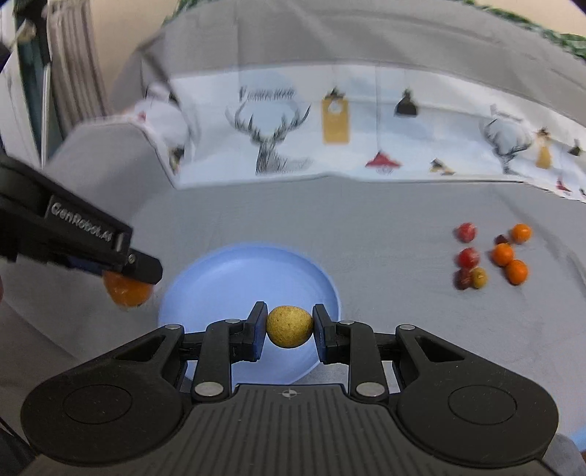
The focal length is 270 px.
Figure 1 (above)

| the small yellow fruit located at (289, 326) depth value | 4.7 inches |
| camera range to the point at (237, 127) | 22.7 inches |
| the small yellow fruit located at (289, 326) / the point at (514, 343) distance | 12.1 inches |
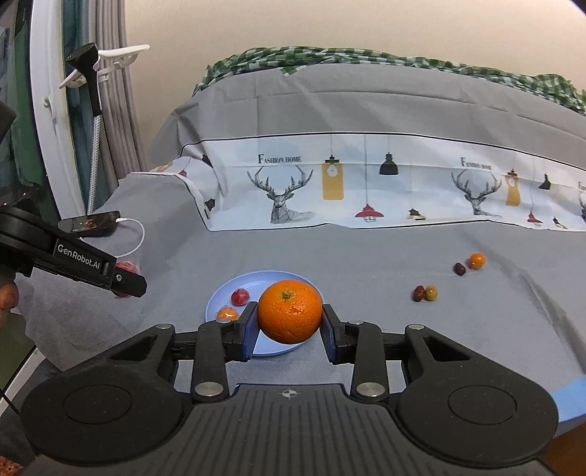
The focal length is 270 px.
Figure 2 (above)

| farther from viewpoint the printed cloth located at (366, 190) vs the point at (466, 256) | the printed cloth located at (366, 190) |
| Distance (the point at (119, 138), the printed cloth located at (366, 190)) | 38.0 inches |
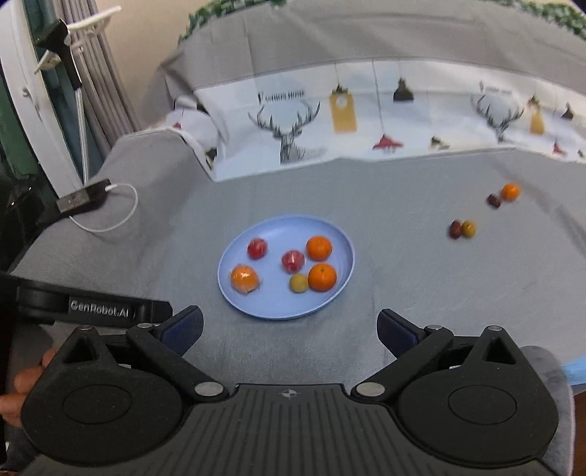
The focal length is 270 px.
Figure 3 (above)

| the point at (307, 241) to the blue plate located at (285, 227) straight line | 2.6 inches |
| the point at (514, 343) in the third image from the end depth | 9.2 inches |
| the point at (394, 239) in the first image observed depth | 15.3 inches |
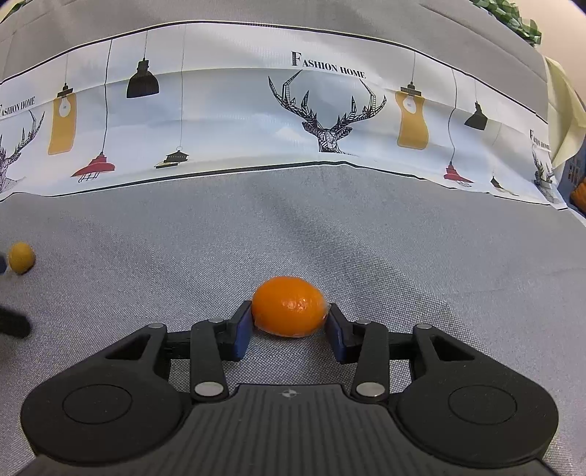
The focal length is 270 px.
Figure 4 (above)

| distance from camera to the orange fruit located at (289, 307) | 4.9 inches |
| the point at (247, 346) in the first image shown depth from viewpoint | 3.7 inches |
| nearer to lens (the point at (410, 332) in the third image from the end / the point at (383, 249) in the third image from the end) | the point at (410, 332) in the third image from the end |
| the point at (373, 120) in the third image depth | 25.4 inches |
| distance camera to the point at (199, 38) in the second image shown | 31.0 inches |
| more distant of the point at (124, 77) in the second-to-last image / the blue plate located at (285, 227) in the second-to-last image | the point at (124, 77) in the second-to-last image |
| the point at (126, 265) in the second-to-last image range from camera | 14.7 inches |
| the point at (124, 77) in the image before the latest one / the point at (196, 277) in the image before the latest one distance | 39.7 inches |
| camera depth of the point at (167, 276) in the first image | 13.7 inches |
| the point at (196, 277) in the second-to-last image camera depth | 16.7 inches |
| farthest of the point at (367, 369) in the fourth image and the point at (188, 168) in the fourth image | the point at (188, 168) in the fourth image |
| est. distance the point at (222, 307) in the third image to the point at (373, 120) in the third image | 23.2 inches |
